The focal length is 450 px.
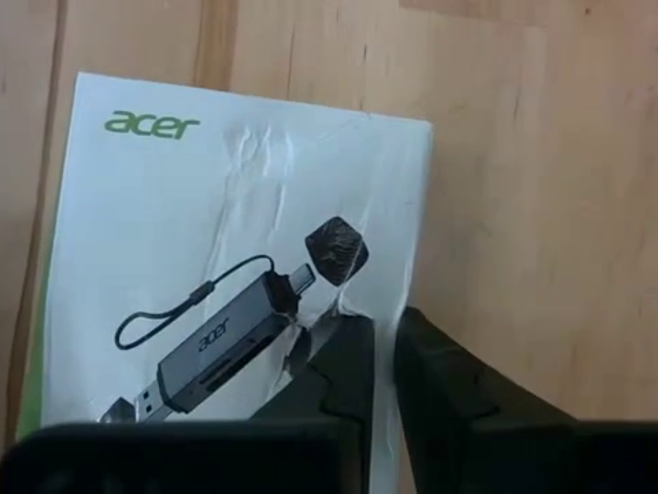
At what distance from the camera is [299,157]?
96 mm

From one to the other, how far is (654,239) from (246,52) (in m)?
0.10

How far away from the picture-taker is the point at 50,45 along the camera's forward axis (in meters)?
0.10

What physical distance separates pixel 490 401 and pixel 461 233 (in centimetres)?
4.6

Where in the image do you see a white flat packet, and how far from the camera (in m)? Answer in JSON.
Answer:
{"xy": [217, 261], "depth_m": 0.097}

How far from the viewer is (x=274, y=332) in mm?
96

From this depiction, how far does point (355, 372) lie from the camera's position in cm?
7.2

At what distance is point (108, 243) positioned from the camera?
9.6 centimetres

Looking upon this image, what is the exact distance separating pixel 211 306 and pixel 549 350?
77 mm

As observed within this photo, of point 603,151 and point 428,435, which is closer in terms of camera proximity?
point 428,435

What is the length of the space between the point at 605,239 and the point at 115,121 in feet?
0.37

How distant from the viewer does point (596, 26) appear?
10.2 cm

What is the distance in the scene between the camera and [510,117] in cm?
10.1

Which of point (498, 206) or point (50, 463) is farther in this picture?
point (498, 206)

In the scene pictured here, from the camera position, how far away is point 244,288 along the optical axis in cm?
9.6

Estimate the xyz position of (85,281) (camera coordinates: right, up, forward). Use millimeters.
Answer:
(-52, -7, 96)

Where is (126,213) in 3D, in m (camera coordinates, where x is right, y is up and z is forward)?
(-0.043, 0.007, 0.096)
